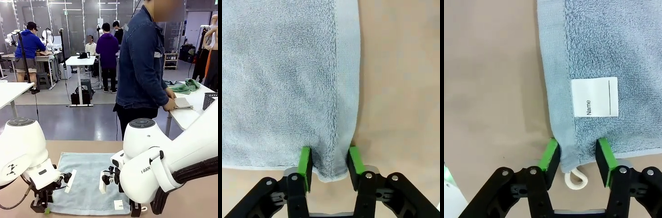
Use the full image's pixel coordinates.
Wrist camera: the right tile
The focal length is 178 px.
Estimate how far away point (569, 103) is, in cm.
13.5
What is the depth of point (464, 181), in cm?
17.3
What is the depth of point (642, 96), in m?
0.134
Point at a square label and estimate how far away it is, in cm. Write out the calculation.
Location: (594, 97)
Endpoints: (572, 97), (617, 96)
Apparent size = √((617 - 572)² + (97 - 96)²) = 45 px
True size ≈ 3.5 cm
Depth = focal length × true size / apparent size = 178 × 3.5 / 45 = 13.8 cm
